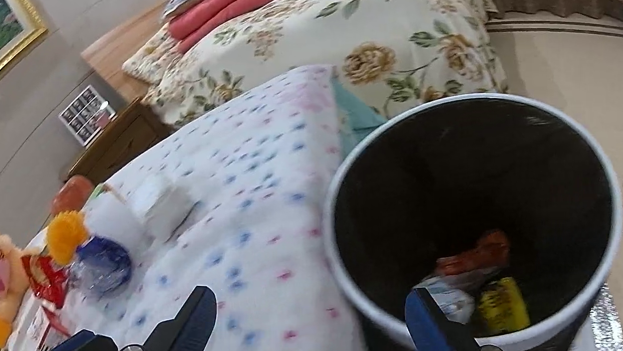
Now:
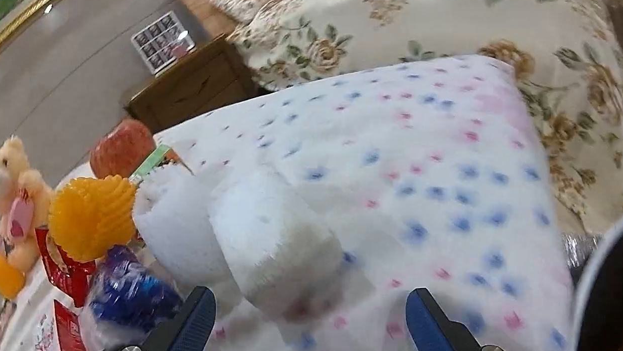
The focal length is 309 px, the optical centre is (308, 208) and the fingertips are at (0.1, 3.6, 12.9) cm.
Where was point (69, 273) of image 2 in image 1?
[51, 285]
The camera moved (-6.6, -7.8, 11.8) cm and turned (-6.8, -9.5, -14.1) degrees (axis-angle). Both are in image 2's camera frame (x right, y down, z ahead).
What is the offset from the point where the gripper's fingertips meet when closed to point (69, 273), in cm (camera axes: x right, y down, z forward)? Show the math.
Match in image 1: (51, 285)
Lens distortion: too large to triangulate
Depth by eye ≈ 22.1 cm
Right of the camera ≈ -22.3 cm
Down from the camera ≈ 6.0 cm
Offset = (right, down, depth) - fingertips = (-22.3, 6.0, 22.1) - (0.1, 3.6, 12.9) = (-22.4, 2.4, 9.2) cm
If I closed now, would that point be between the fingertips? no
